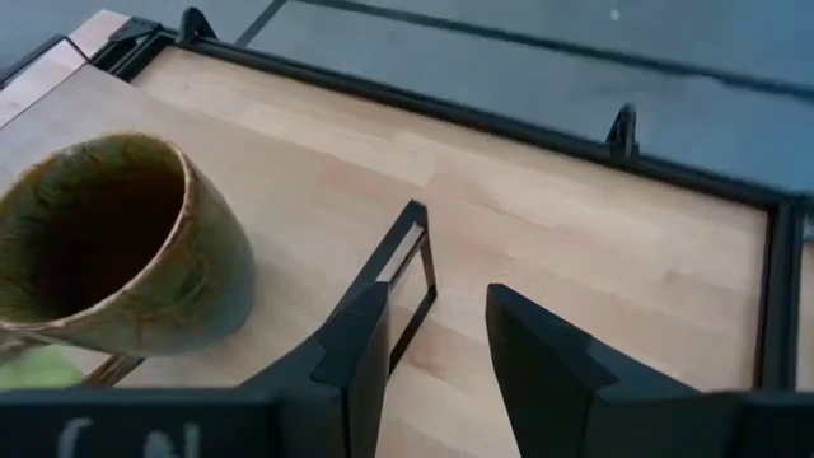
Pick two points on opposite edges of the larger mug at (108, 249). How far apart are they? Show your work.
Actual span ≈ 11.0 cm
Endpoints: (67, 147), (151, 355)
Apparent span = √((151 - 67)² + (355 - 147)²) = 224 px
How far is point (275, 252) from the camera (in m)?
0.29
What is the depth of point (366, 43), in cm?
212.7
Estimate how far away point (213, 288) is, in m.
0.20
